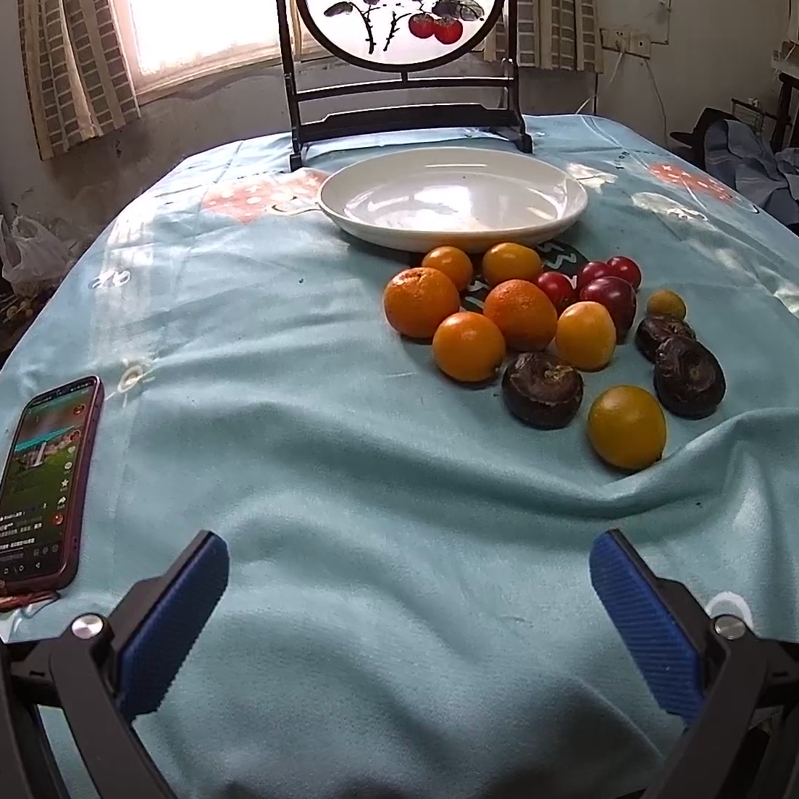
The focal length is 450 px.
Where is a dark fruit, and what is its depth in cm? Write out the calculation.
Location: (542, 389)
Endpoints: (505, 372), (578, 408)
Apparent size = √((578 − 505)² + (408 − 372)²) = 81 px
Physical size ≈ 4.2 cm
Distance = focal length × physical size / apparent size = 450 × 4.2 / 81 = 23.3 cm
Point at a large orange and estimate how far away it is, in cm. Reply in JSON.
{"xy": [450, 261], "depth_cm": 29.1}
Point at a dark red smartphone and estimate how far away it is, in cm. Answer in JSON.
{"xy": [31, 513], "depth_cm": 18.2}
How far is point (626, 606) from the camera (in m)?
0.086
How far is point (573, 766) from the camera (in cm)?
10.1
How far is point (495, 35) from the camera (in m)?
0.856
